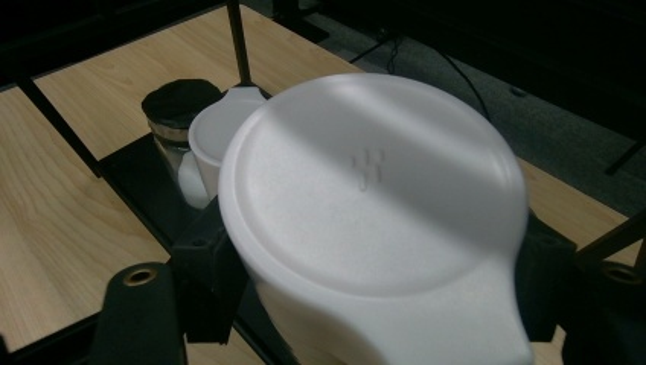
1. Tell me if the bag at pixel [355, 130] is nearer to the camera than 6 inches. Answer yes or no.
I can't tell, because I don't see any bag.
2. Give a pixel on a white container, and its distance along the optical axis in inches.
[372, 212], 2.8 inches
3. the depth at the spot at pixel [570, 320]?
2.7 inches
